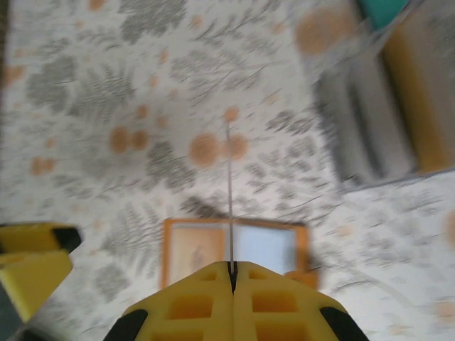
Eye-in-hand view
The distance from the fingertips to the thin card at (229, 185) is two hundred seventeen millimetres.
